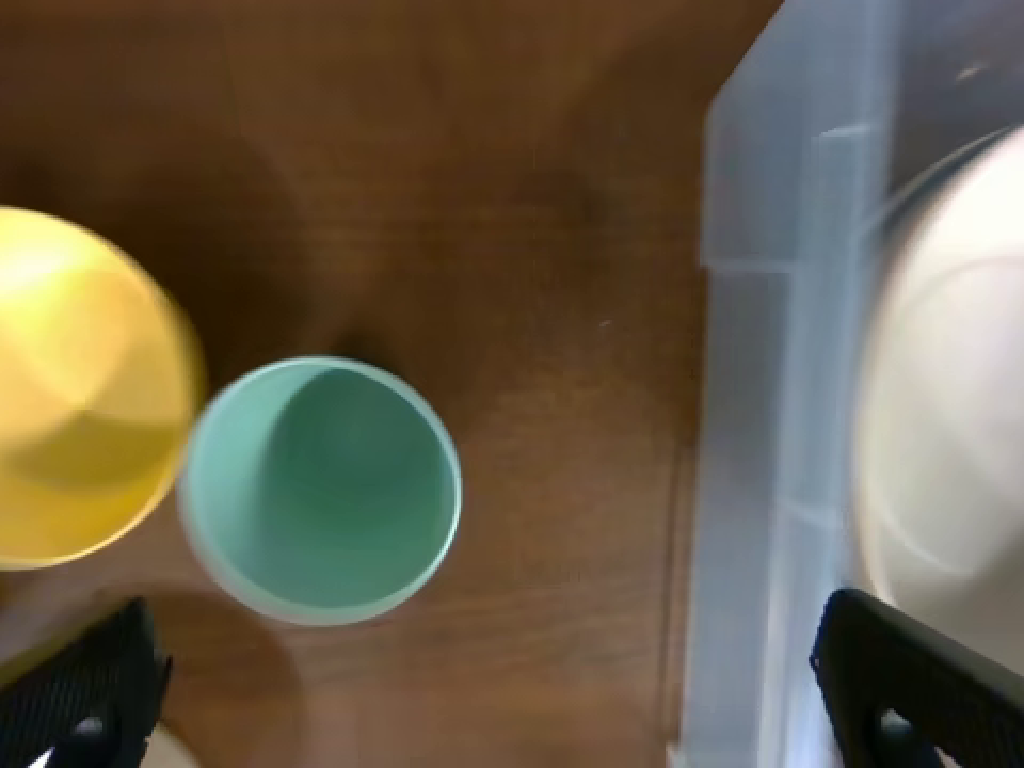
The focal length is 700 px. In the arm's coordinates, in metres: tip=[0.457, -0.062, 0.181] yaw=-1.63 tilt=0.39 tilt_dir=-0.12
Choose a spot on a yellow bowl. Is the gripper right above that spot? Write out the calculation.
Yellow bowl: pixel (9, 370)
Where the gripper would land: (482, 437)
Gap right in the picture ~ -0.187 m
Gap up in the picture ~ 0.025 m
Picture right, in the arm's axes = (cos(yaw), sin(yaw)) = (cos(-1.63), sin(-1.63)) = (-0.059, -0.998)
Picture up, in the arm's axes = (-sin(yaw), cos(yaw)) = (0.998, -0.059)
Move = gap right * picture right + gap up * picture up = -0.187 * (-0.059, -0.998) + 0.025 * (0.998, -0.059) = (0.036, 0.185) m
Goal = tip + move = (0.457, -0.062) + (0.036, 0.185) = (0.493, 0.123) m
Distance to move = sqrt(0.036**2 + 0.185**2) = 0.188 m
Lined up (within 0.02 m)? 0.188 >= 0.02, so no
